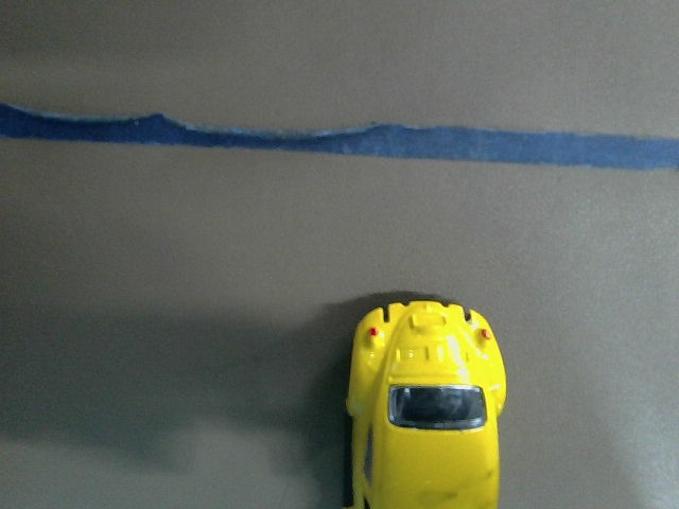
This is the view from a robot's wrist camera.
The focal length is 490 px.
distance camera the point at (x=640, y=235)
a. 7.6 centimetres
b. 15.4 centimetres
b
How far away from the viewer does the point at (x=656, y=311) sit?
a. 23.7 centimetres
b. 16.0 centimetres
b
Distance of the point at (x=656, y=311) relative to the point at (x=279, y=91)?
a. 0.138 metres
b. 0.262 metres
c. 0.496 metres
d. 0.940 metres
a
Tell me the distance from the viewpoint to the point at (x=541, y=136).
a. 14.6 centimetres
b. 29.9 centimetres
a
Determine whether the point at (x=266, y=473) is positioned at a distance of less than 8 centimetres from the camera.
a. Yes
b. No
b
